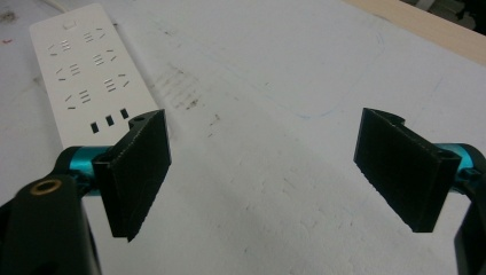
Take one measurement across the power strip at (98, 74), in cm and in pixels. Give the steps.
Real size: about 8.7 cm
Edges: (47, 92), (134, 63)
Size in the image = sqrt((134 - 47)^2 + (92 - 63)^2) = 92 px
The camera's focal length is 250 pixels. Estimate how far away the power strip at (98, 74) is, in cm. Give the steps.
Depth = focal length * real size / size in the image = 250 * 8.7 / 92 = 23.6 cm
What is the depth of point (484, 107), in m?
0.248
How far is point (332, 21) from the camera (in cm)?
32.3
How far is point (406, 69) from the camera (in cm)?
27.7
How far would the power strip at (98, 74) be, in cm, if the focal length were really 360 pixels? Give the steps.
Depth = focal length * real size / size in the image = 360 * 8.7 / 92 = 34.0 cm
